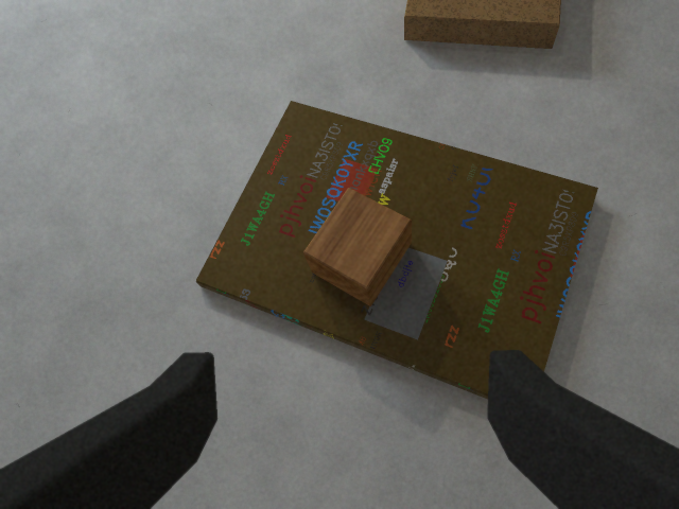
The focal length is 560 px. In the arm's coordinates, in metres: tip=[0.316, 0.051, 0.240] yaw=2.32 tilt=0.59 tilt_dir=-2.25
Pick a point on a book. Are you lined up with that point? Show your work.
Book: pixel (454, 263)
Spot straight below the gripper: (382, 439)
Error right in the image ≈ 0.046 m
Error up in the image ≈ 0.098 m
Image right, in the arm's axes = (cos(yaw), sin(yaw)) = (cos(2.32), sin(2.32)) = (-0.681, 0.732)
Image up, in the arm's axes = (-sin(yaw), cos(yaw)) = (-0.732, -0.681)
Move = error right * image right + error up * image up = 0.046 * (-0.681, 0.732) + 0.098 * (-0.732, -0.681) = (-0.103, -0.033) m
Goal = tip + move = (0.316, 0.051) + (-0.103, -0.033) = (0.213, 0.018) m
Distance to move = sqrt((-0.103)^2 + (-0.033)^2) = 0.108 m
Lined up (within 0.02 m)? 0.108 >= 0.02, so no
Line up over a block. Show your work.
Block: pixel (359, 246)
Spot straight below the gripper: (382, 439)
Error right in the image ≈ -0.008 m
Error up in the image ≈ 0.097 m
Image right, in the arm's axes = (cos(yaw), sin(yaw)) = (cos(2.32), sin(2.32)) = (-0.681, 0.732)
Image up, in the arm's axes = (-sin(yaw), cos(yaw)) = (-0.732, -0.681)
Move = error right * image right + error up * image up = -0.008 * (-0.681, 0.732) + 0.097 * (-0.732, -0.681) = (-0.066, -0.072) m
Goal = tip + move = (0.316, 0.051) + (-0.066, -0.072) = (0.250, -0.021) m
Distance to move = sqrt((-0.066)^2 + (-0.072)^2) = 0.098 m
Lined up to begin with (within 0.02 m)? 0.098 >= 0.02, so no
